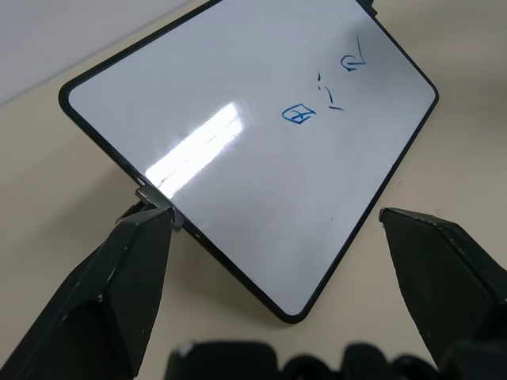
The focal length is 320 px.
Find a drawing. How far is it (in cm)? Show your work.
Pixel: (298, 114)
Endpoints: (294, 106), (304, 122)
Size in the image = √((304 - 294)² + (122 - 106)²) = 19 px
Physical size ≈ 1.4 cm
Depth = focal length × physical size / size in the image = 320 × 1.4 / 19 = 23.6 cm
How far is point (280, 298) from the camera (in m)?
0.194
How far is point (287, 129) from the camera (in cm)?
23.0
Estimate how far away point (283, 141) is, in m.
0.226
